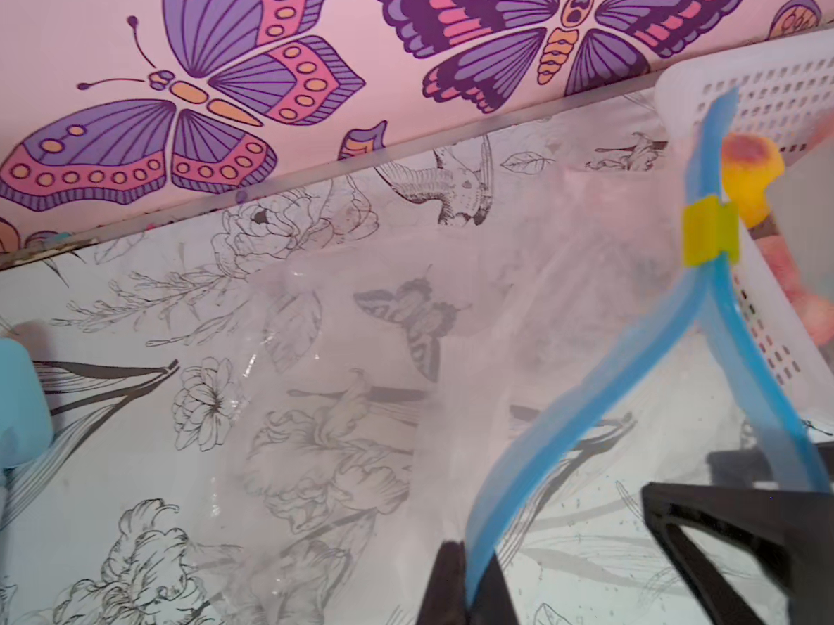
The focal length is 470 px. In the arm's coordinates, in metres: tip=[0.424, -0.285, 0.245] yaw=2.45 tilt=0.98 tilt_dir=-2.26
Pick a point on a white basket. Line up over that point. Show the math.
White basket: at (798, 75)
Going straight down, the gripper lands at: (466, 580)
Gap right in the picture ≈ 0.245 m
Gap up in the picture ≈ 0.307 m
Picture right, in the arm's axes = (cos(yaw), sin(yaw)) = (cos(2.45), sin(2.45)) = (-0.770, 0.638)
Picture up, in the arm's axes = (-sin(yaw), cos(yaw)) = (-0.638, -0.770)
Move = gap right * picture right + gap up * picture up = 0.245 * (-0.770, 0.638) + 0.307 * (-0.638, -0.770) = (-0.385, -0.080) m
Target = tip + move = (0.424, -0.285) + (-0.385, -0.080) = (0.039, -0.365) m
Distance to move = sqrt((-0.385)^2 + (-0.080)^2) = 0.393 m
Lined up before the move (within 0.02 m)? 0.393 >= 0.02, so no
